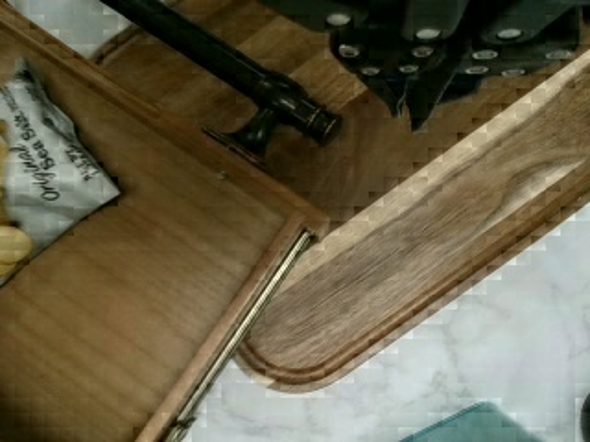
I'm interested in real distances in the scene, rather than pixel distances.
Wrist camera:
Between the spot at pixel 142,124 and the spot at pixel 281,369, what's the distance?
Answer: 20.5cm
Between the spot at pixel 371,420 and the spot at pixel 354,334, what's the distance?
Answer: 6.8cm
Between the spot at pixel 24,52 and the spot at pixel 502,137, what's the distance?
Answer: 35.9cm
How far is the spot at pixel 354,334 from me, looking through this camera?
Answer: 41.5cm
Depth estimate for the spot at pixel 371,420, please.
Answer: 42.4cm
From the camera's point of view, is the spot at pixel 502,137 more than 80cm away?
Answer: nope
